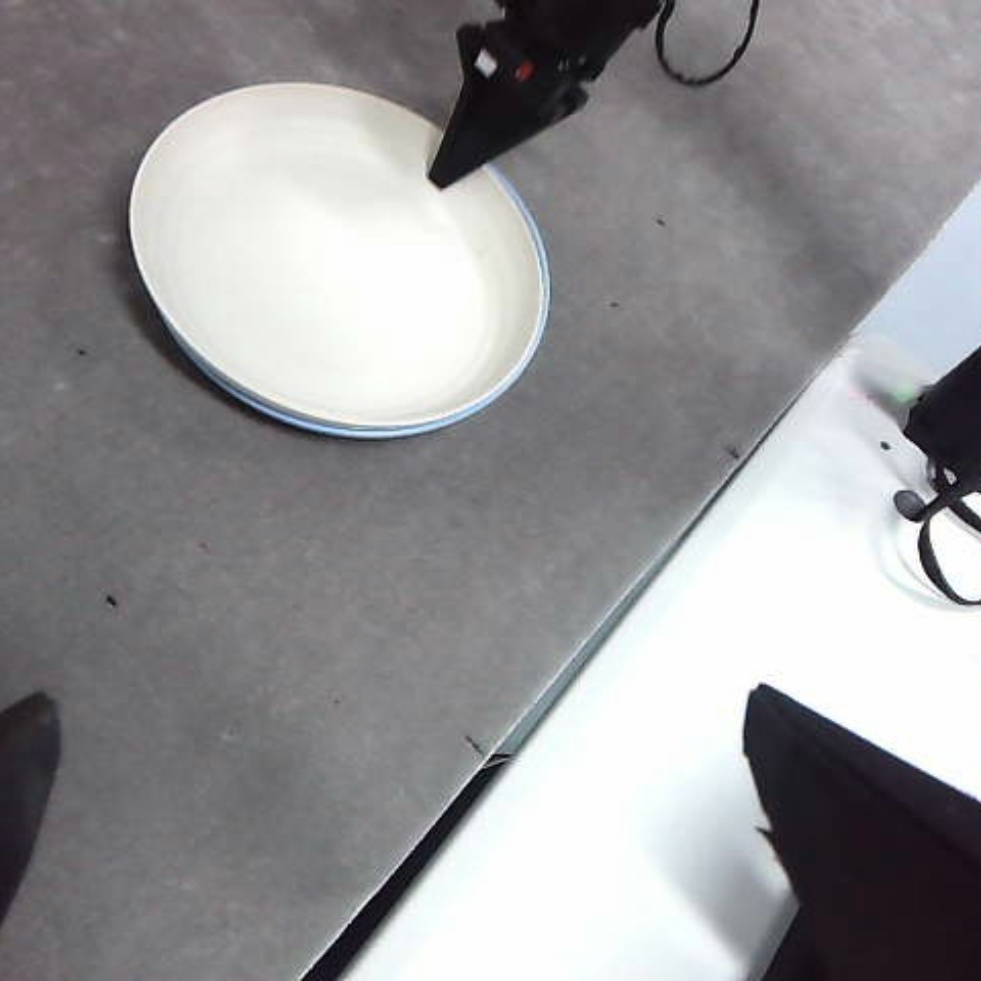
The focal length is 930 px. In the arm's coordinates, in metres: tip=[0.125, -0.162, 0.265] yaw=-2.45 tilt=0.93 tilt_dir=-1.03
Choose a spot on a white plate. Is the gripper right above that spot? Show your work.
White plate: pixel (360, 301)
Going straight down, the gripper lands at: (267, 942)
Error right in the image ≈ 0.023 m
Error up in the image ≈ 0.290 m
Image right, in the arm's axes = (cos(yaw), sin(yaw)) = (cos(-2.45), sin(-2.45)) = (-0.770, -0.638)
Image up, in the arm's axes = (-sin(yaw), cos(yaw)) = (0.638, -0.770)
Move = error right · image right + error up · image up = 0.023 · (-0.770, -0.638) + 0.290 · (0.638, -0.770) = (0.167, -0.238) m
Target = tip + move = (0.125, -0.162) + (0.167, -0.238) = (0.292, -0.400) m
Distance to move = √(0.167² + (-0.238)²) = 0.291 m
Lined up (within 0.02 m)? 0.291 ≥ 0.02, so no
